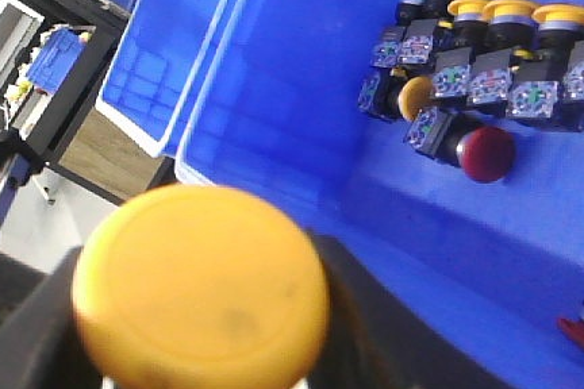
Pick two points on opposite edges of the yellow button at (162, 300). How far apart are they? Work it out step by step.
True size ≈ 3.5 cm
Edges: (73, 300), (327, 300)
Size in the image = 327 - 73 = 254 px
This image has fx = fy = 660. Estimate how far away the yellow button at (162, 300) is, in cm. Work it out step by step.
Distance from the camera = focal length * true size / size in the image = 660 * 3.5 / 254 = 9.1 cm
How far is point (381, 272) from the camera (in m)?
0.455
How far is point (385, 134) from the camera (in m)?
0.566
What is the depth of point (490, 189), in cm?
43.3
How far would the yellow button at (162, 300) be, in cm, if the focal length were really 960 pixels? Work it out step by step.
Distance from the camera = focal length * true size / size in the image = 960 * 3.5 / 254 = 13.2 cm
